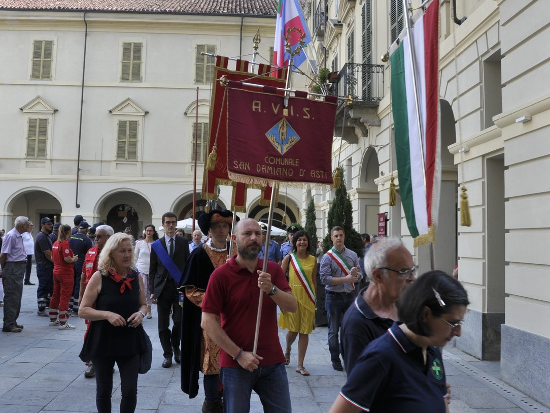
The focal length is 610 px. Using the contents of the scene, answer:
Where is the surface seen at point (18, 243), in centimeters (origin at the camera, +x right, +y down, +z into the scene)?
(-454, 64, 1082)

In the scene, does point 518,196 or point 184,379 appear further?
point 518,196

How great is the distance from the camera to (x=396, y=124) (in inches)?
185

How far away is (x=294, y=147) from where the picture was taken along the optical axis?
489cm

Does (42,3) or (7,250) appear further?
(42,3)

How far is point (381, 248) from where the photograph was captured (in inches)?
124

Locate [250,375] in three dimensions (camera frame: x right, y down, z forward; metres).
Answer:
(-0.16, 1.12, 4.05)

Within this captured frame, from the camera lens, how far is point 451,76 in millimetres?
10750

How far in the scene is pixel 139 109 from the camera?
3021 centimetres

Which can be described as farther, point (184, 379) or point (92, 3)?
point (92, 3)

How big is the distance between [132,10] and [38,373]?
84.6 feet

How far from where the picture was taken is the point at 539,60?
22.1ft

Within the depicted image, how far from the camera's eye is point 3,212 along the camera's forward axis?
29603mm

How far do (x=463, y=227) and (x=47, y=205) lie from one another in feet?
89.8

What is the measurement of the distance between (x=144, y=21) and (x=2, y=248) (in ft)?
72.8

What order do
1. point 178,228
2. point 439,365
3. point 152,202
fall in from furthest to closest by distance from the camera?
point 152,202 > point 178,228 > point 439,365

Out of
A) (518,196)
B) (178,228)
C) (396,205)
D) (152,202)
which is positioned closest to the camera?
(518,196)

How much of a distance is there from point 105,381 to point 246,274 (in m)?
1.49

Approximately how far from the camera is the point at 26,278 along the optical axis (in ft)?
67.1

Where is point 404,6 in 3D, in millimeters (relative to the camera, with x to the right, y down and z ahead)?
(942, -1448, 4347)

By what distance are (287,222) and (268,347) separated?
30212 millimetres

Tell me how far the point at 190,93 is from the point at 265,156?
26.5m

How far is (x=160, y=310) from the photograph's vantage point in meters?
8.36
